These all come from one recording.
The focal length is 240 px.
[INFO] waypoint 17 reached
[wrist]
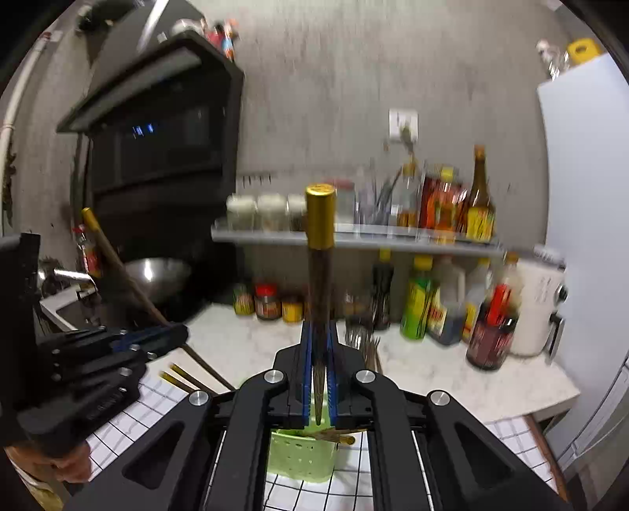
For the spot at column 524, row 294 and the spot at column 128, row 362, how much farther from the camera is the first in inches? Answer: 13.7 inches
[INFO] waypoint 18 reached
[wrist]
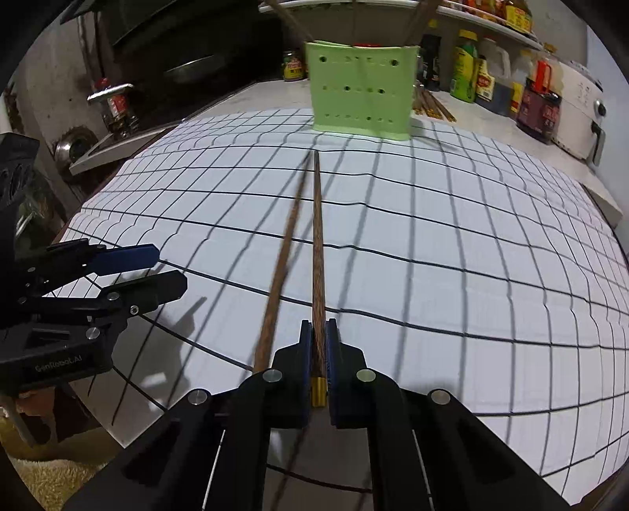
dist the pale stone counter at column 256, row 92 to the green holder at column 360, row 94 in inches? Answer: 20.2 inches
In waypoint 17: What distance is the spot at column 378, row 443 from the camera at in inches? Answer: 2.0 inches
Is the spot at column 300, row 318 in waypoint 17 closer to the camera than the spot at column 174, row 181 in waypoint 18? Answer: no
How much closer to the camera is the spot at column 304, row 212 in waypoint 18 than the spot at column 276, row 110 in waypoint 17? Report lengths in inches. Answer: 17.6 inches
